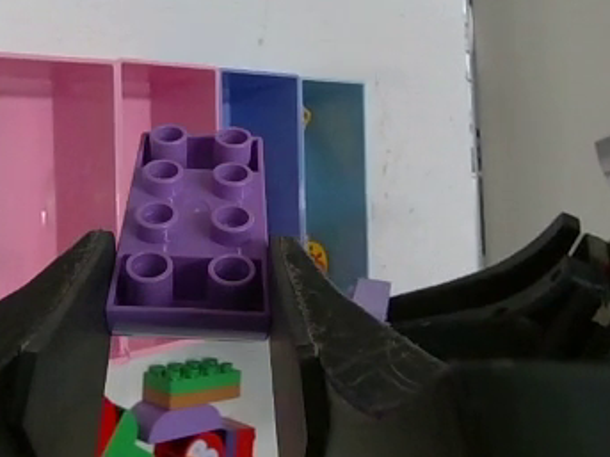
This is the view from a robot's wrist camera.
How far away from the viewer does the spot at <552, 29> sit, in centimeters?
The camera is 82.6 cm from the spot at <552, 29>.
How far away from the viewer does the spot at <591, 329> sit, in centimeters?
The camera is 34.2 cm from the spot at <591, 329>.
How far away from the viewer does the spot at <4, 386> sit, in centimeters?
The camera is 7.2 cm from the spot at <4, 386>.
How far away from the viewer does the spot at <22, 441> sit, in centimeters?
The camera is 7.8 cm from the spot at <22, 441>.
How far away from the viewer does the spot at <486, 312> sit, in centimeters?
The camera is 37.8 cm from the spot at <486, 312>.
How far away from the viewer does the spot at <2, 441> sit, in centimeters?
The camera is 7.1 cm from the spot at <2, 441>.
